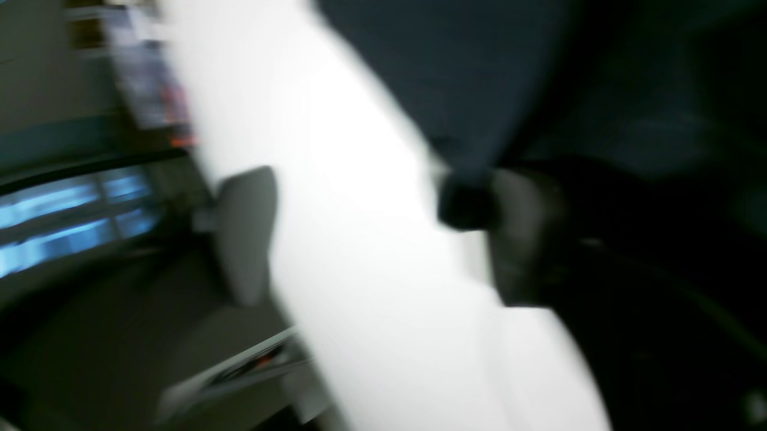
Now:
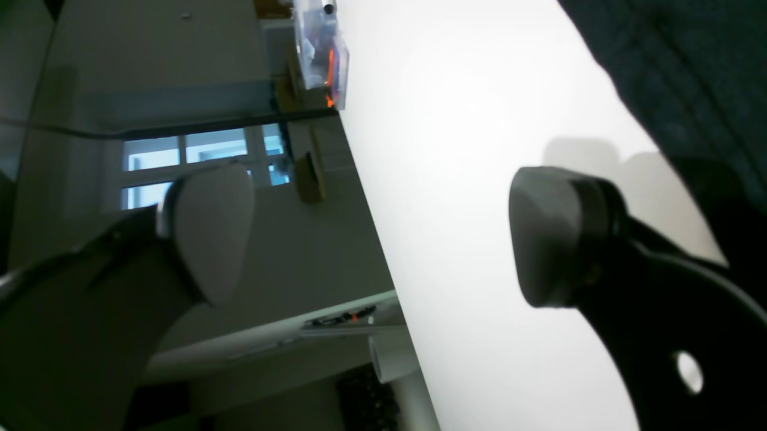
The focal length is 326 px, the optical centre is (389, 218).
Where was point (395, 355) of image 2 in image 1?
[312, 390]
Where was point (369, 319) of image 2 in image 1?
[281, 358]
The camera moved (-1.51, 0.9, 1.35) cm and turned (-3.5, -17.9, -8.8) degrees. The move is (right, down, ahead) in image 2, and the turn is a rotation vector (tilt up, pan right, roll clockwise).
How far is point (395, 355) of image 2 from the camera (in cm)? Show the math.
In image 1: (312, 390)
Lens distortion: small
Corrected for the turn = (312, 390) rotated by (3.5, 17.9, 8.8) degrees = (393, 355)
Parallax in x = 393 - 395 = -2 px, too small to triangulate
Estimated depth ~ 228.1 cm
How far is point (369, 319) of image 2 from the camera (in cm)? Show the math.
In image 1: (281, 358)
Lens distortion: small
Corrected for the turn = (281, 358) rotated by (3.5, 17.9, 8.8) degrees = (371, 318)
Parallax in x = 371 - 369 = 2 px, too small to triangulate
Estimated depth ~ 208.1 cm
